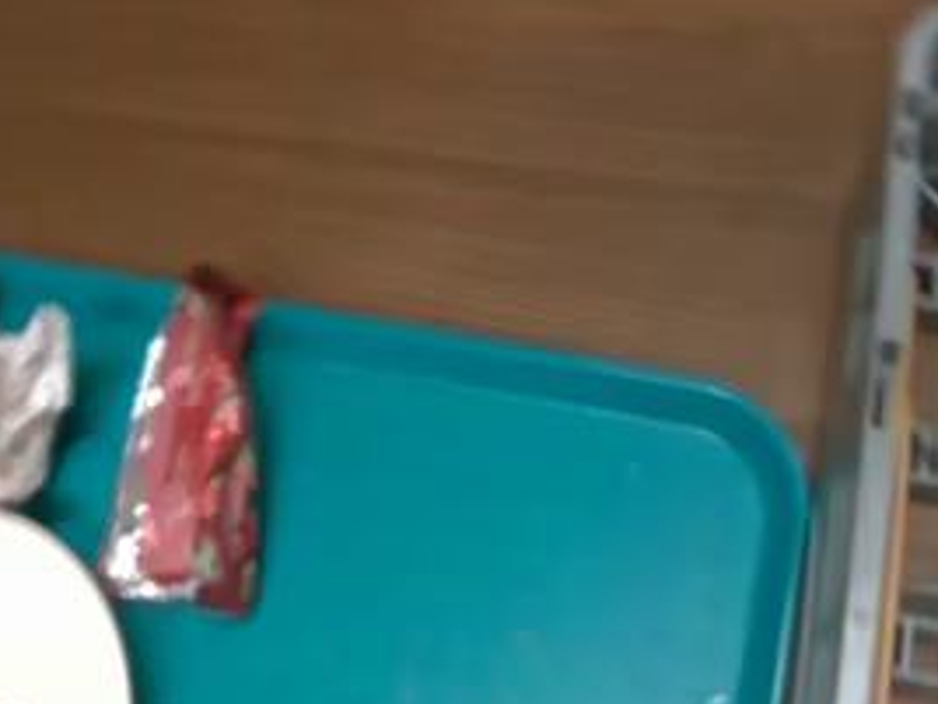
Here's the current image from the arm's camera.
Question: If the arm reached for the image centre instead of the red wrapper, which way would it need to shift to reach the red wrapper, left or right?
Answer: left

Question: Is a right pan the correct fix for the red wrapper being off-centre?
Answer: no

